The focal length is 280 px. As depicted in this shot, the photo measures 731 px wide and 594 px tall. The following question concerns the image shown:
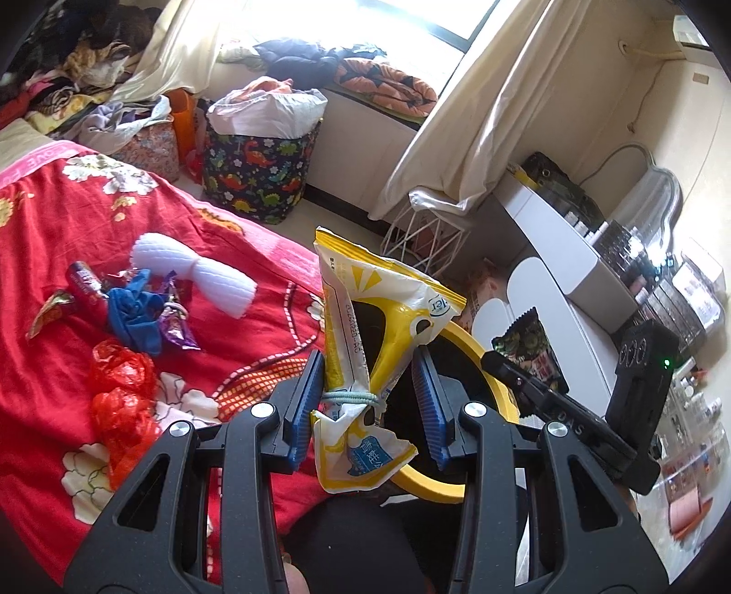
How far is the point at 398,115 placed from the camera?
121.4 cm

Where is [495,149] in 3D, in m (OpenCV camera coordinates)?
(0.574, -0.622, 1.027)

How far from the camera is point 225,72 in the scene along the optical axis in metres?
1.093

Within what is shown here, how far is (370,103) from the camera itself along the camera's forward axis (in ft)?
3.919

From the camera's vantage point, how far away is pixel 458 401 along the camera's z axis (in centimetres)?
8.4

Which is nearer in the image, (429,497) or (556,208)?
(429,497)

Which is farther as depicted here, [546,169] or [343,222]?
[343,222]

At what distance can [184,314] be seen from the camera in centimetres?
22.6

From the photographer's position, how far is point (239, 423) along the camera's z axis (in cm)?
6.9

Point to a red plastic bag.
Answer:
(121, 393)

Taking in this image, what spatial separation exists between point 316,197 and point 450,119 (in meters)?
0.848

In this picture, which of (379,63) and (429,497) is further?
(379,63)

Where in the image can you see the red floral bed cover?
(55, 255)

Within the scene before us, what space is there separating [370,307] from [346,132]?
4.699 feet

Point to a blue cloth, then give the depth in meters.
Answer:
[133,310], 0.175 meters

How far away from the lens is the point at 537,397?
14.7 cm

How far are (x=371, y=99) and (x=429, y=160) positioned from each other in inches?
17.45

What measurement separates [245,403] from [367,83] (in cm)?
146.1

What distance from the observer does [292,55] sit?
1048 mm

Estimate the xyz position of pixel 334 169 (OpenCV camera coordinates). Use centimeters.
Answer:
(-16.7, -65.7, 142.6)
